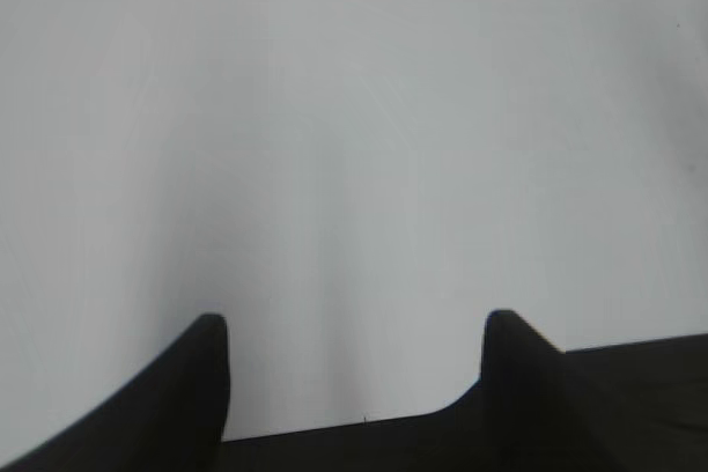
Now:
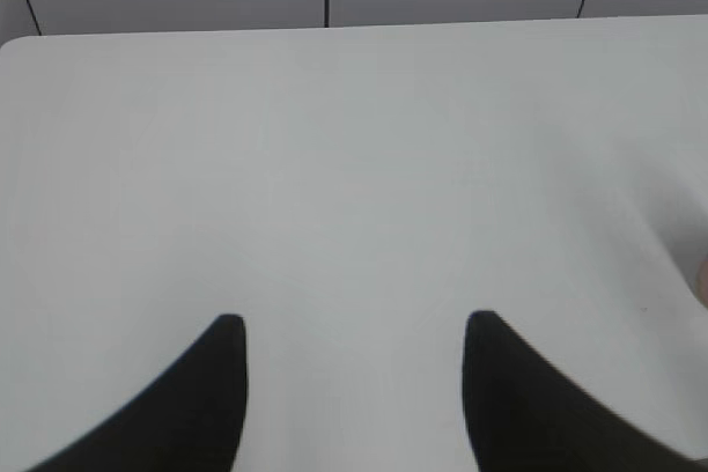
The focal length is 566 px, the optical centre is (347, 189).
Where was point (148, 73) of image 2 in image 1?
out of view
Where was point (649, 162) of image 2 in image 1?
out of view
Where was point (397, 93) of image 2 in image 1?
out of view
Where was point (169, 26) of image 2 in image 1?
out of view
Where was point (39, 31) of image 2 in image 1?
out of view
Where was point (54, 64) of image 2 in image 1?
out of view
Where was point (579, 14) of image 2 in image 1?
out of view
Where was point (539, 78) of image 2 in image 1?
out of view
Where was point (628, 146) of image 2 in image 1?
out of view
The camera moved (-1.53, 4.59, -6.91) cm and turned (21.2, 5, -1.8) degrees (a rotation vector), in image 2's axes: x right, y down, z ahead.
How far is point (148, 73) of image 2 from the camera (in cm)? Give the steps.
In image 1: out of view, so can't triangulate
Depth by eye ≈ 51.9 cm
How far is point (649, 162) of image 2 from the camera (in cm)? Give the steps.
In image 1: out of view, so can't triangulate
Depth by eye ≈ 46.6 cm
